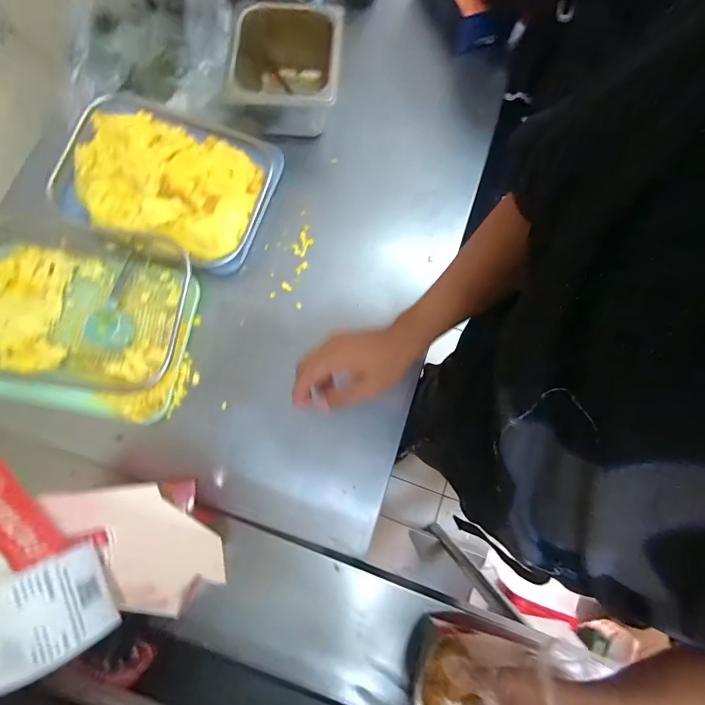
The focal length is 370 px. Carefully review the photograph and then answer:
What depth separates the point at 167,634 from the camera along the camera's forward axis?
1.544 feet

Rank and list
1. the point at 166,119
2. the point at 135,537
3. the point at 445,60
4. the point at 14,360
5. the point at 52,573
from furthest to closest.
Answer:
the point at 445,60 > the point at 166,119 > the point at 14,360 > the point at 135,537 > the point at 52,573

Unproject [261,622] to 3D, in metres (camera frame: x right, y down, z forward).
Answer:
(-0.122, 0.363, 0.497)

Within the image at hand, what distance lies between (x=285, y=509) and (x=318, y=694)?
233mm

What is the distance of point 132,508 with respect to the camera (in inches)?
14.97

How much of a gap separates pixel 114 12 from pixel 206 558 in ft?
2.601

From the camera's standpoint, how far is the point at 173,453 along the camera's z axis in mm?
495

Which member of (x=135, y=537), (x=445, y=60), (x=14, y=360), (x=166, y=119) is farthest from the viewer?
(x=445, y=60)

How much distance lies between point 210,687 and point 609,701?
0.410 meters

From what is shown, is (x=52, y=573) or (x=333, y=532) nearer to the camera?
(x=52, y=573)

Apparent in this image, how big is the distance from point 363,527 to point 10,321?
0.536m

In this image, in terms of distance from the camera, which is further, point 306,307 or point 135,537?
point 306,307

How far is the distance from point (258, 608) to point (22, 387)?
1.367ft

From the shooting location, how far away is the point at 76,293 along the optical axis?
0.522 meters

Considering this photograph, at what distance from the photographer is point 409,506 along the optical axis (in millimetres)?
1224

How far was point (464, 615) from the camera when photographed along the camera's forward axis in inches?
19.26

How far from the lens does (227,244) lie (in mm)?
528

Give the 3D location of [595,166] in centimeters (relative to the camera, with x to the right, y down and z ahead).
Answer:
(41.5, -31.8, 63.1)

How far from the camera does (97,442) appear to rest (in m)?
0.496

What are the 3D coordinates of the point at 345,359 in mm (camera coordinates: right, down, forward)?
(-8, 8, 412)

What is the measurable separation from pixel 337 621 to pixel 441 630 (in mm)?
137

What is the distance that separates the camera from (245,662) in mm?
476

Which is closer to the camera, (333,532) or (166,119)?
(333,532)
